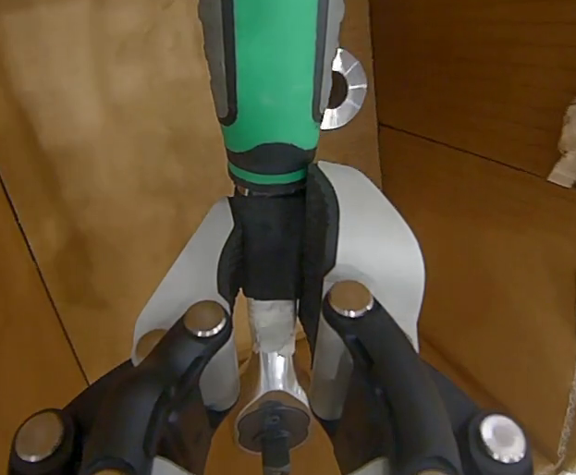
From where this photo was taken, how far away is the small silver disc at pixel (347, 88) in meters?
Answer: I'd estimate 0.226 m.
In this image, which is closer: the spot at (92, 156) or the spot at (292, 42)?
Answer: It's the spot at (292, 42).
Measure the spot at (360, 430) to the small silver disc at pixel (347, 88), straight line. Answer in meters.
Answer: Approximately 0.180 m.
